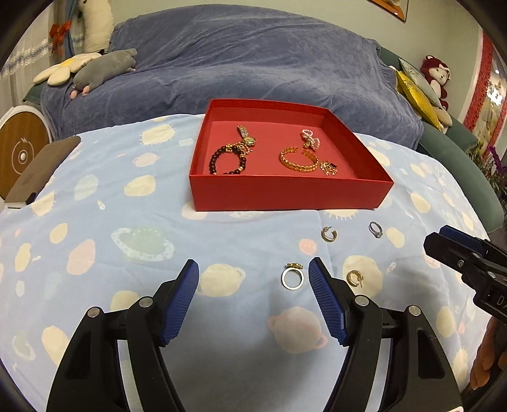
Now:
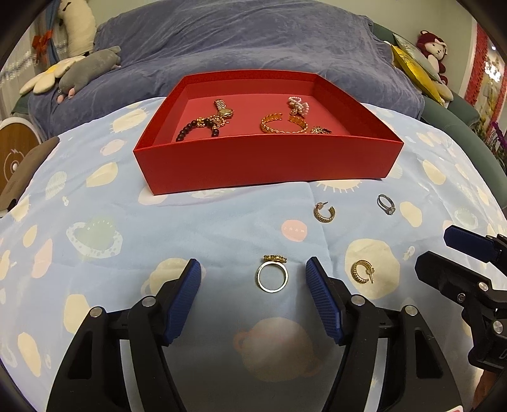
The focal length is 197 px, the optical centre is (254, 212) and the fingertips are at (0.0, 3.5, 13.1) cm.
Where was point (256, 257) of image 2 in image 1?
[281, 264]
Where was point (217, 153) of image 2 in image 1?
[252, 186]
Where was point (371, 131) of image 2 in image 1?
[369, 170]
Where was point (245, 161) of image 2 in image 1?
[274, 193]
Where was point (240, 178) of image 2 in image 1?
[267, 205]
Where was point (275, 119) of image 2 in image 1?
[291, 151]
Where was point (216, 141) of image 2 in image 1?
[251, 177]
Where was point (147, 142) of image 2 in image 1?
[194, 169]
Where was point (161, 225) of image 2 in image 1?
[207, 237]
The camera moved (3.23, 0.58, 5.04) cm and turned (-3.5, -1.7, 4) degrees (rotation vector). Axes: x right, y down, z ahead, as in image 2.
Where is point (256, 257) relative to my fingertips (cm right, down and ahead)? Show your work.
In image 1: (281, 264)
Lens distortion: small
Corrected for the turn = (281, 264) rotated by (3.5, 1.7, -4) degrees = (290, 249)
Disparity in x = 290 - 256 = 34 px
Pixels from centre = 290 - 254 = 36 px
Depth = (focal length * move right - pixels from centre * move ahead) / disparity = (197 * 3.23 - 36 * 5.04) / 34 = (636.31 - 181.44) / 34 = 454.87 / 34 = 13.4 cm
Right of the camera = (x - centre x) * depth / focal length = (256 - 254) * 13.4 / 197 = 0.1 cm
Down from the camera = (y - centre y) * depth / focal length = (257 - 212) * 13.4 / 197 = 3.1 cm
Offset = (right, down, depth) - fingertips = (0.1, 3.1, 13.4) - (0.0, 3.5, 13.1) = (0.1, -0.4, 0.3) cm
Would the fingertips close on that exact spot? yes
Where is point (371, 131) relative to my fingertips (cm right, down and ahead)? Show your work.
In image 1: (369, 170)
Lens distortion: too large to triangulate
Estimated depth ≈ 18.9 cm
Right of the camera ≈ 13.8 cm
Down from the camera ≈ -9.7 cm
Offset = (right, down, depth) - fingertips = (13.8, -9.7, 18.9) - (0.0, 3.5, 13.1) = (13.8, -13.2, 5.8) cm
Would the fingertips close on that exact spot? no
